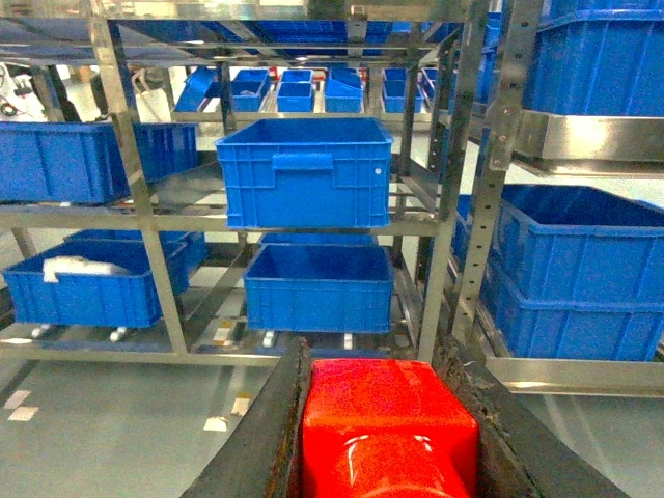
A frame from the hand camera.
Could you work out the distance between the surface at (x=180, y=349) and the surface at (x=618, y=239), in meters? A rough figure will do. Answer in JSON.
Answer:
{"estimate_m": 1.06}
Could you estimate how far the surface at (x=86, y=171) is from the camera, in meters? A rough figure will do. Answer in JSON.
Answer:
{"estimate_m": 0.94}
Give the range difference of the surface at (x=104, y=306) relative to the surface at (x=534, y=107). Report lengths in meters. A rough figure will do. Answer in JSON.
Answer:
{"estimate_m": 0.42}
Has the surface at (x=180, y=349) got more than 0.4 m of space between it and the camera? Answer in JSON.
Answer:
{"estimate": true}
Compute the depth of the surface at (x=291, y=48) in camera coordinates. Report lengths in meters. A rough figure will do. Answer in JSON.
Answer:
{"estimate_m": 1.04}
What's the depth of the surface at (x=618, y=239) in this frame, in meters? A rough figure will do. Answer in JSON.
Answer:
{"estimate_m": 0.84}
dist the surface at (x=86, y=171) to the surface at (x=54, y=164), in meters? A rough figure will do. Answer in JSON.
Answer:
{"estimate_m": 0.07}
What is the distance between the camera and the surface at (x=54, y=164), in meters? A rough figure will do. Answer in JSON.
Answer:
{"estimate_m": 0.93}
